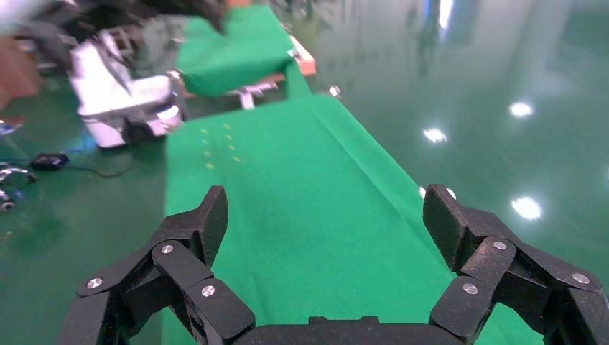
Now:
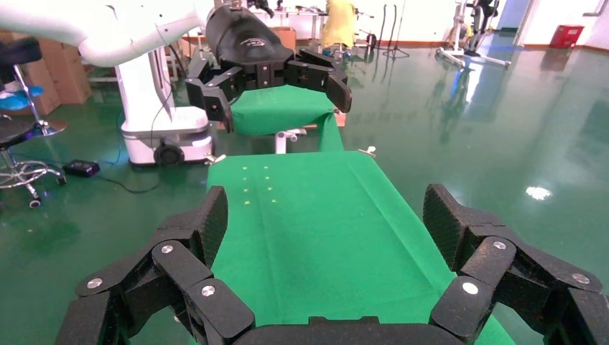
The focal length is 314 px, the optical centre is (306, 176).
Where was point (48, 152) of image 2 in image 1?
[11, 151]
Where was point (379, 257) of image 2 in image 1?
[350, 199]
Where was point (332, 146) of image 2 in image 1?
[299, 91]
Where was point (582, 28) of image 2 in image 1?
out of view
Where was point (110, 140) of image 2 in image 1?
[73, 127]
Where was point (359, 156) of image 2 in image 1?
[324, 99]
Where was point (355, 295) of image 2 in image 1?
[327, 241]
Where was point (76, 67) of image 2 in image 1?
[18, 55]
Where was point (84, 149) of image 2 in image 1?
[49, 142]
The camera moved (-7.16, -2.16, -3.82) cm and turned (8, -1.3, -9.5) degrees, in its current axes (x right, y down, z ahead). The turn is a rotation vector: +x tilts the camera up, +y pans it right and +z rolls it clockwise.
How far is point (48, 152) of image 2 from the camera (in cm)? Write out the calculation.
Match in image 1: (11, 151)
Lens distortion: small
With the camera's turn undone = (11, 151) rotated by (-8, 1.3, 9.5) degrees = (32, 149)
Shift in x = 32 − 48 = -16 px
Pixels from centre = 32 − 306 = -274 px
Depth = (focal length × move right − pixels from centre × move ahead) / shift = (314 × (-7.16) − (-274) × (-3.82)) / (-16) = (-2248.24 − 1046.68) / (-16) = -3294.92 / (-16) = 205.9 cm
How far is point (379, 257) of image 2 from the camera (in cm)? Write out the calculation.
Match in image 1: (350, 199)
Lens distortion: small
With the camera's turn undone = (350, 199) rotated by (-8, 1.3, 9.5) degrees = (350, 252)
Shift in x = 350 − 379 = -29 px
Pixels from centre = 350 − 306 = 44 px
Depth = (focal length × move right − pixels from centre × move ahead) / shift = (314 × (-7.16) − 44 × (-3.82)) / (-29) = (-2248.24 − (-168.08)) / (-29) = -2080.16 / (-29) = 71.7 cm
